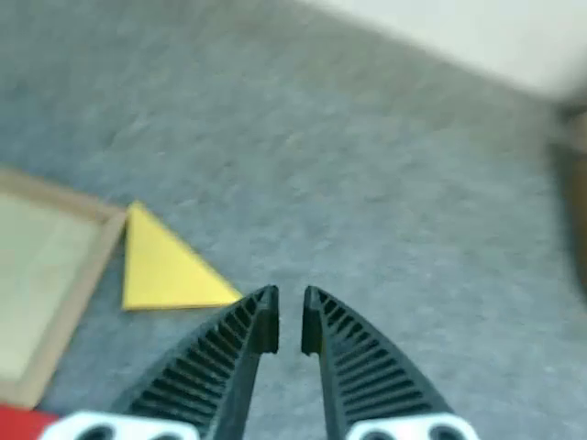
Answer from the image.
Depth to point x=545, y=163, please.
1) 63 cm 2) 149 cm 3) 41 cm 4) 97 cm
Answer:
3)
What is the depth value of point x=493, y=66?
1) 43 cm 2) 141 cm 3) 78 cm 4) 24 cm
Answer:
1)
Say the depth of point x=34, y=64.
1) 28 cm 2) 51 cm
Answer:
1)
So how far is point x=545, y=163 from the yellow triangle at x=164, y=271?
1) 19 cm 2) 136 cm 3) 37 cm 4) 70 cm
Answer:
3)
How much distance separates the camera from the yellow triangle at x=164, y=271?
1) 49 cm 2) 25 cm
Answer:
2)
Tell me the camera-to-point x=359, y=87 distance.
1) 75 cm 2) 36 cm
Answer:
2)
